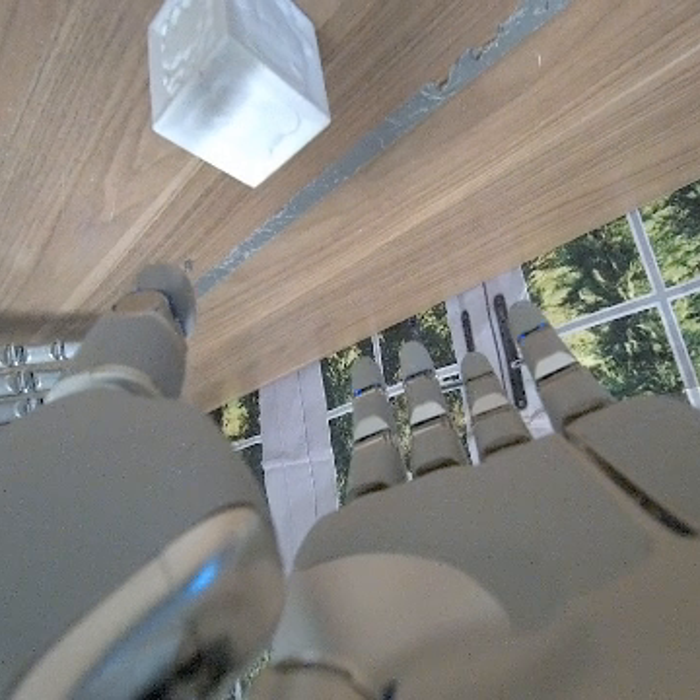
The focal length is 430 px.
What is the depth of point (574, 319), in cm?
44.3
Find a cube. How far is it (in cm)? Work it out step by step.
Pixel: (240, 104)
Edge pixels: (150, 93), (325, 93)
Span in the image = 325 − 150 = 175 px
Actual span ≈ 7.3 cm
Distance from the camera = focal length × actual span / span in the image = 430 × 7.3 / 175 = 17.9 cm
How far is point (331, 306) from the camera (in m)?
0.498
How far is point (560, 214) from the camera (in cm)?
40.3
